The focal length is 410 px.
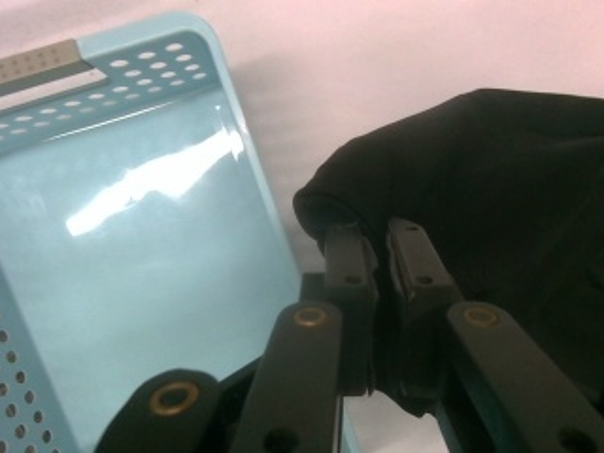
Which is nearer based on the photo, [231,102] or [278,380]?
[278,380]

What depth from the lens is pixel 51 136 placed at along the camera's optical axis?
0.28m

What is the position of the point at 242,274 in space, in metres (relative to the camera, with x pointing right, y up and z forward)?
(-0.042, -0.034, 0.297)

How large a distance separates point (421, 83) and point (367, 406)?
248 mm

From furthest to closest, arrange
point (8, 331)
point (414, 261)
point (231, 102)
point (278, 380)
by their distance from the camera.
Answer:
1. point (8, 331)
2. point (231, 102)
3. point (414, 261)
4. point (278, 380)

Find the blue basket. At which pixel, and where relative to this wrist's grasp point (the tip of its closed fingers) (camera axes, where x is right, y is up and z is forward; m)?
[121,246], offset (-0.144, -0.007, 0.182)

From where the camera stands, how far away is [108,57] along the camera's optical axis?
0.21 meters

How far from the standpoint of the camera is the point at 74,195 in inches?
11.39

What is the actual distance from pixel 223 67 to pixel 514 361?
19.0cm

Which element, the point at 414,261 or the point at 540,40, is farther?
the point at 540,40

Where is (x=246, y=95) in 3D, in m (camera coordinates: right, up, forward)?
(-0.038, 0.092, 0.288)

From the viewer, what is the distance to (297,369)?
0.195ft

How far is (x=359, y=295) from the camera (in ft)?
0.26

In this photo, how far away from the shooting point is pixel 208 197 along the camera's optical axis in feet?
0.95

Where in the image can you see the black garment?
(535, 218)

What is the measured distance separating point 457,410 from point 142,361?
0.28 m

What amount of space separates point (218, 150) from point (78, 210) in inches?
4.10

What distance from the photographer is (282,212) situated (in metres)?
0.30

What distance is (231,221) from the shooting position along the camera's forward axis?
293mm
